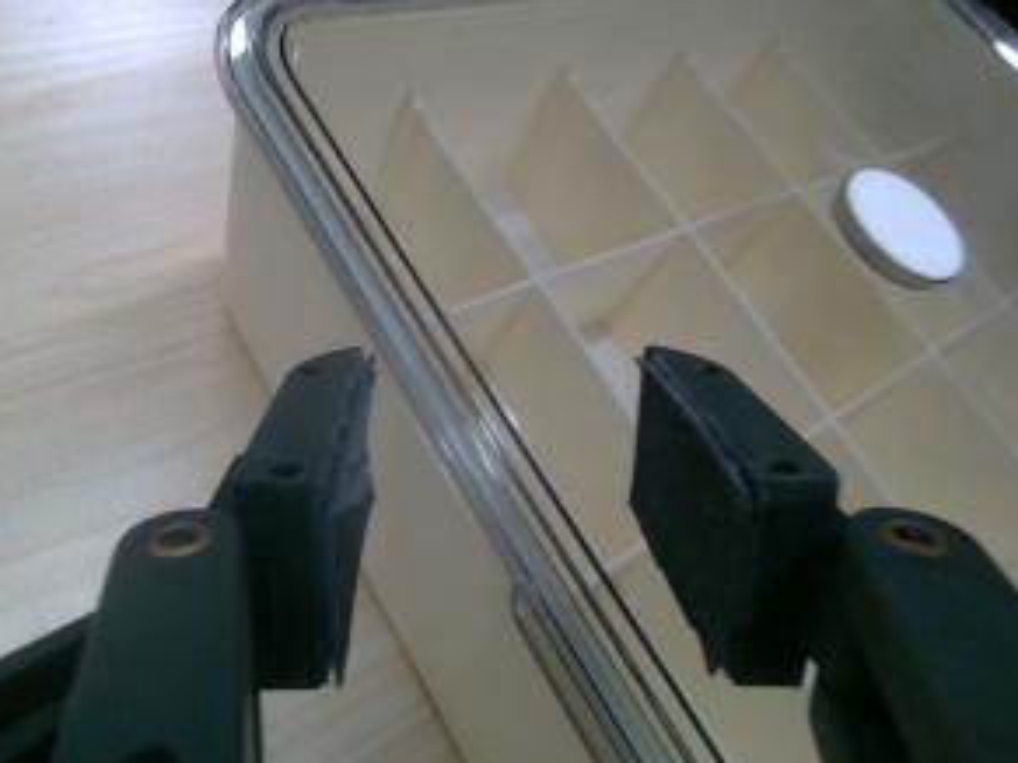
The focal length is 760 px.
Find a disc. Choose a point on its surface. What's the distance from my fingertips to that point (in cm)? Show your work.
Where the fingertips would meet: at (495, 411), depth ≈ 11.4 cm
Disc: at (900, 225), depth ≈ 19.1 cm
Ahead = object depth - fingertip depth = 19.1 - 11.4 = 7.7 cm
Right of the fingertips ≈ 10.9 cm
Down from the fingertips ≈ -4.2 cm
Distance = sqrt(ahead^2 + right^2 + down^2) = sqrt(7.7^2 + 10.9^2 + (-4.2)^2) = 14.0 cm
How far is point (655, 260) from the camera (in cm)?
21.5
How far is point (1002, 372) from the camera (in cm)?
24.3
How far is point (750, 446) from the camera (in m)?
0.070
